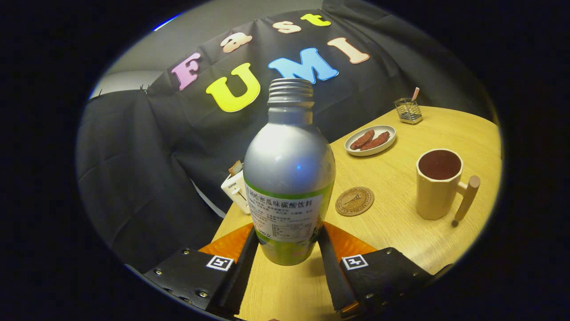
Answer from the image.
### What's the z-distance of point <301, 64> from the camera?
66.9 cm

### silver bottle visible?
yes

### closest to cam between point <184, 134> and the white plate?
the white plate

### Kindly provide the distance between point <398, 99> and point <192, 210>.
153.4 cm

